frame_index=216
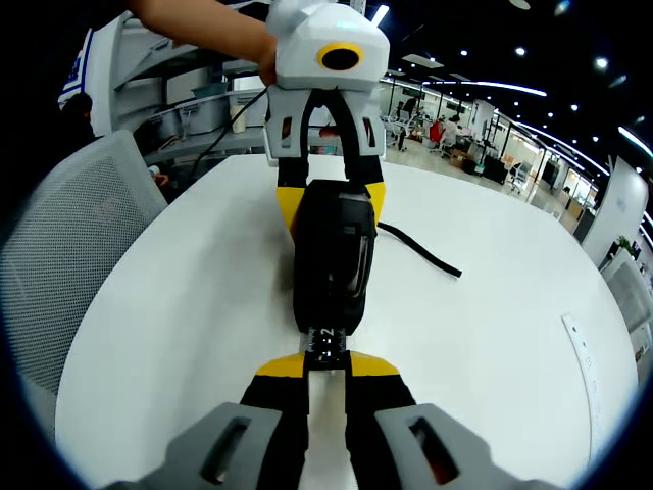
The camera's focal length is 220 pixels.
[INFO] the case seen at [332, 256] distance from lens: 125 millimetres
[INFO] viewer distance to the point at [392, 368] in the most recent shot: 82 millimetres
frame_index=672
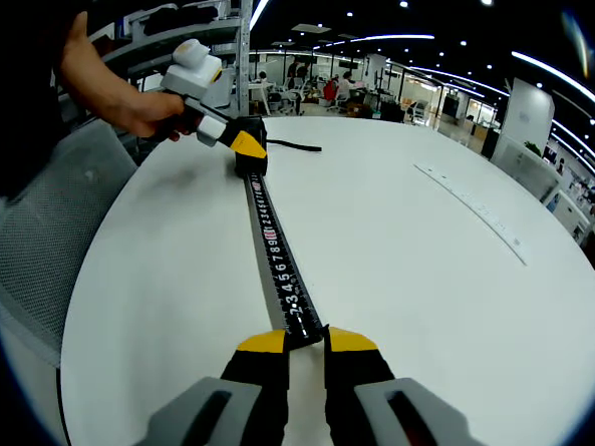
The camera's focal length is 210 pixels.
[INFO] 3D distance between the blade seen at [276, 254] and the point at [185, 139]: 498 millimetres
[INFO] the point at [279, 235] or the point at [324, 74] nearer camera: the point at [279, 235]
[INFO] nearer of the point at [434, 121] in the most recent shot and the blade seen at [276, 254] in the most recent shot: the blade seen at [276, 254] in the most recent shot
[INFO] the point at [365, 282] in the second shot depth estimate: 169 millimetres
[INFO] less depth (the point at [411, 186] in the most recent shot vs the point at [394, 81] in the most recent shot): the point at [411, 186] in the most recent shot
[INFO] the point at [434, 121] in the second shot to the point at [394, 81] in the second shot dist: 1622 millimetres
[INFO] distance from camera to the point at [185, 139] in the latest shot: 491 millimetres
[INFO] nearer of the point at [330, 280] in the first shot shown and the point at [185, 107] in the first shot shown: the point at [330, 280] in the first shot shown
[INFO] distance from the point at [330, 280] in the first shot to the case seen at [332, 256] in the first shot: 14 millimetres
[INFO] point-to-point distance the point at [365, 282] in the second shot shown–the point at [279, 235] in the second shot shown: 89 millimetres
